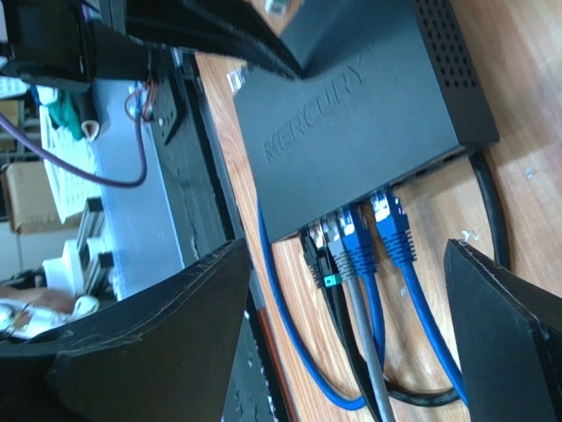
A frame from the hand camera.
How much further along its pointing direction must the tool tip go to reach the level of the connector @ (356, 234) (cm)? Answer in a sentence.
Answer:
Ignoring sideways offset, the connector @ (356, 234) is ahead of the fingertips along the gripper's pointing direction by 4.5 cm.
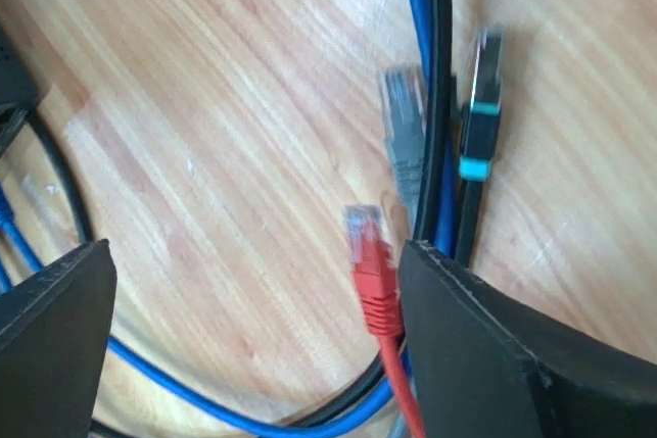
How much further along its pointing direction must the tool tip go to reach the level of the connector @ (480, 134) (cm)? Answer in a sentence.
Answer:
Ignoring sideways offset, the connector @ (480, 134) is ahead of the fingertips along the gripper's pointing direction by 4.9 cm.
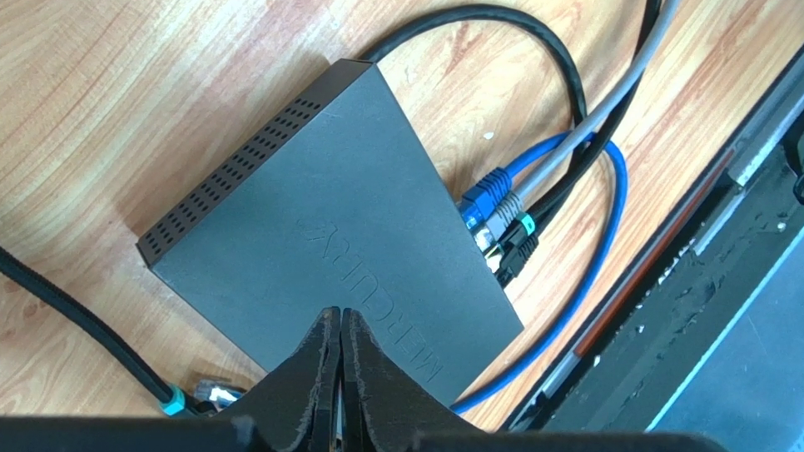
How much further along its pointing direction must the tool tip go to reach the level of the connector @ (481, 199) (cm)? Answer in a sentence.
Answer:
Ignoring sideways offset, the connector @ (481, 199) is ahead of the fingertips along the gripper's pointing direction by 9.0 cm.
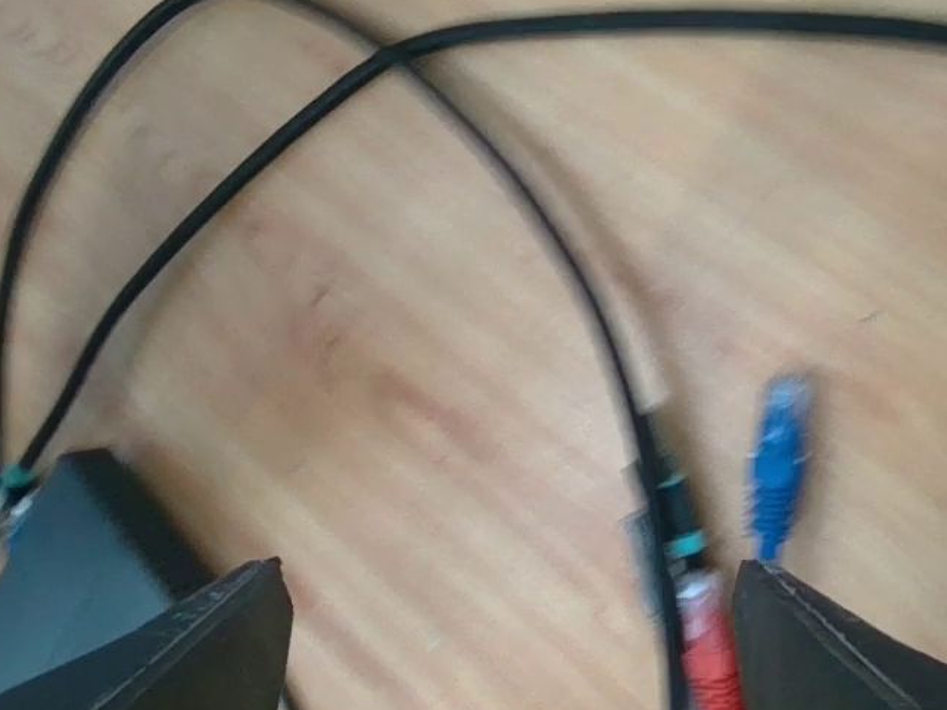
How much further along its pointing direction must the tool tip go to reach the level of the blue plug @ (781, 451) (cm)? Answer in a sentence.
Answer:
Ignoring sideways offset, the blue plug @ (781, 451) is ahead of the fingertips along the gripper's pointing direction by 8.6 cm.
